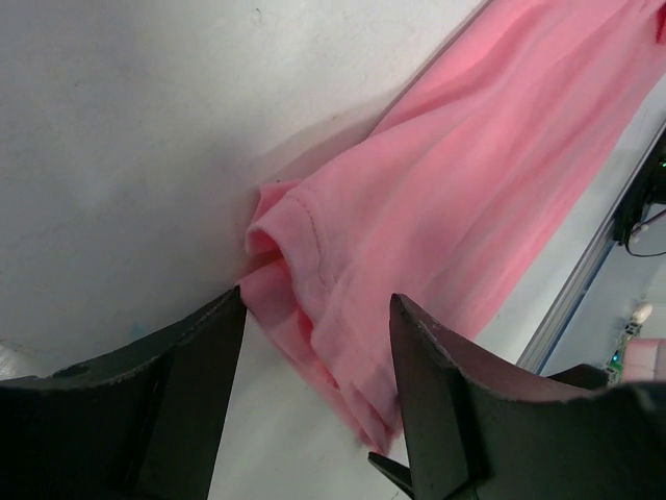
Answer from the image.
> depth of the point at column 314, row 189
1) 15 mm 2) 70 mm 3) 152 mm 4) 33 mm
3
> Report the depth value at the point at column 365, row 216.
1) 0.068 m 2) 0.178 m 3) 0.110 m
2
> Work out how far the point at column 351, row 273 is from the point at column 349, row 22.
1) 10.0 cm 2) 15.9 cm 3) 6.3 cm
1
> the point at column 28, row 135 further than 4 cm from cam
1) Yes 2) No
1
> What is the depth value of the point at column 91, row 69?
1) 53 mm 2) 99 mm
2
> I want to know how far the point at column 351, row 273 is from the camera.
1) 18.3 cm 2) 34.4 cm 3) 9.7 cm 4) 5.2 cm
1
